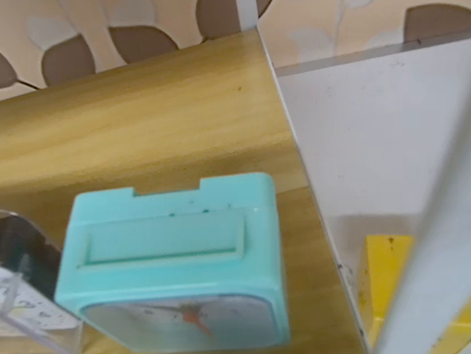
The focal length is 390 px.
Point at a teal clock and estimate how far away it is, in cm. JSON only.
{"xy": [174, 270], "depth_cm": 10.1}
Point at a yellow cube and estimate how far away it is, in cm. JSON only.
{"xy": [386, 270], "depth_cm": 24.9}
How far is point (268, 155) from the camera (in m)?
0.190
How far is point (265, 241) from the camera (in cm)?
10.2
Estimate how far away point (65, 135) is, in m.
0.233
